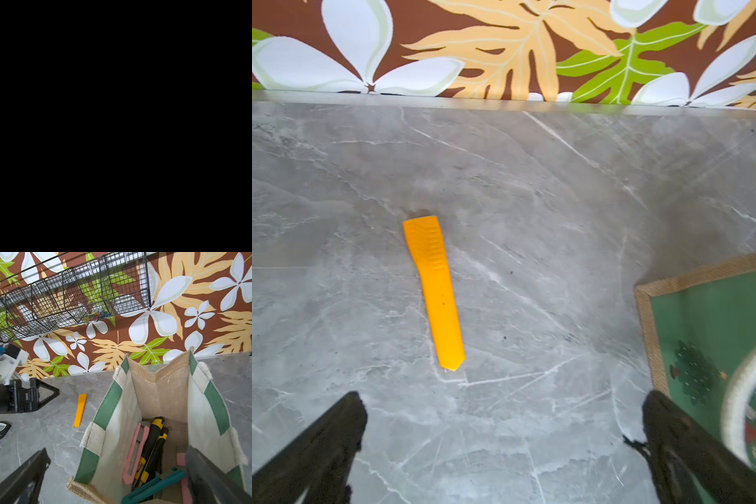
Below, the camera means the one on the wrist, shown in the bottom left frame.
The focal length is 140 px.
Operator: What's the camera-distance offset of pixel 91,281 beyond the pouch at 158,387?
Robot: 18.6 centimetres
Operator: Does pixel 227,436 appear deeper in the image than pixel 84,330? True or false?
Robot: False
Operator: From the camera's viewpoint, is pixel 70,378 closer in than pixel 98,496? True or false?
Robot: False
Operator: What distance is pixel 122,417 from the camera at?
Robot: 28.4 centimetres
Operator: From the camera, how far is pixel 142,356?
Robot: 66.7 centimetres
